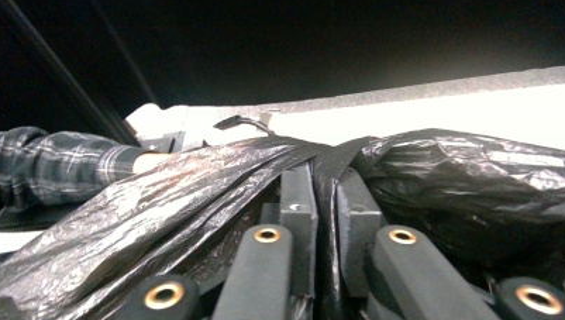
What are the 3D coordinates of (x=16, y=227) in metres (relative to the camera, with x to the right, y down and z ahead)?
(-0.378, 0.096, 0.435)

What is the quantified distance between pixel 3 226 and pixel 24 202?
0.185ft

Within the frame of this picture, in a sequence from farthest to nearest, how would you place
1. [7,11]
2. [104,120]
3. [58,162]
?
[104,120], [7,11], [58,162]

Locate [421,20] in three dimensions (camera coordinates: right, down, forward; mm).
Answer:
(449, -449, 980)

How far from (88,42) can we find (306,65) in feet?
2.608

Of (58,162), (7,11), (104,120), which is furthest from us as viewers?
(104,120)

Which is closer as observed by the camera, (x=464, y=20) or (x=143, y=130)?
(x=464, y=20)

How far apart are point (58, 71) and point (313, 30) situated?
86.7cm

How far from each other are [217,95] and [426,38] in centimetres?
81.0

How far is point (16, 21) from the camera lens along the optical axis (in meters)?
0.905

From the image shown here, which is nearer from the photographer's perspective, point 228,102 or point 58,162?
point 58,162

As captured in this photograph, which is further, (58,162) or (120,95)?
(120,95)

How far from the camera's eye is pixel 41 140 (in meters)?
0.427

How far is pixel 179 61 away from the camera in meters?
1.181

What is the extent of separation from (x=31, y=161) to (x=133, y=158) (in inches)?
5.96

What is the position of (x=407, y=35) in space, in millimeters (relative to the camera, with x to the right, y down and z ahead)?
(420, -415, 1021)

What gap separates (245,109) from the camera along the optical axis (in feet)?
4.265

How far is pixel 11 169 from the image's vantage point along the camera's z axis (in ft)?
1.336

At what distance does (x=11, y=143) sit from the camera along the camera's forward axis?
1.373ft

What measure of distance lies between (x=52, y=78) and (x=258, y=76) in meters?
0.707

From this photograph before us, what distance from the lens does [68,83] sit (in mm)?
1072

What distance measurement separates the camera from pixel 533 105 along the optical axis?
0.441 metres

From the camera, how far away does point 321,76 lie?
1.170m
